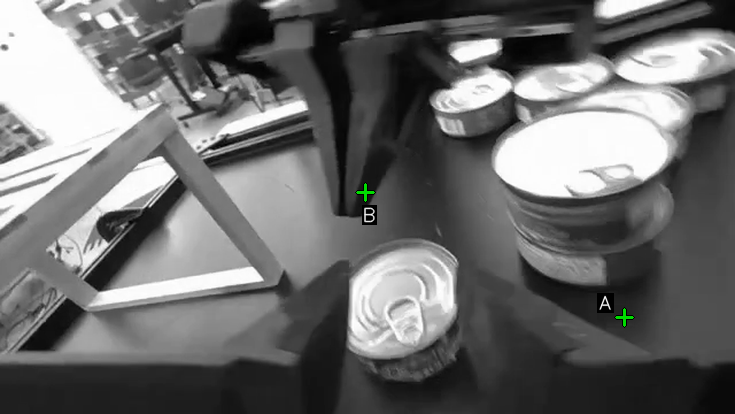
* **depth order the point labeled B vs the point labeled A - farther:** point labeled A
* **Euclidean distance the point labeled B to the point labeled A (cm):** 16
